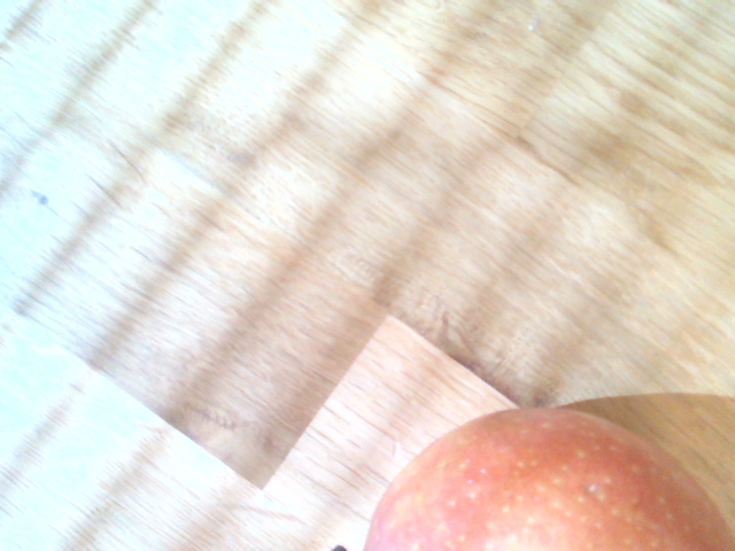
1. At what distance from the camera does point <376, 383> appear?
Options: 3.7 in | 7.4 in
7.4 in
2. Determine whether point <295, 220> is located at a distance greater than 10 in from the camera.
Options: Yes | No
No
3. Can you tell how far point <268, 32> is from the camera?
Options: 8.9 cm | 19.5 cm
19.5 cm
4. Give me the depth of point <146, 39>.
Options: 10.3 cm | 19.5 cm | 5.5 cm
19.5 cm
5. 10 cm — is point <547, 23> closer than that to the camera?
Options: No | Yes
No
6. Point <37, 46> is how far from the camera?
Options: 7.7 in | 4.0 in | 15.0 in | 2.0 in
7.7 in
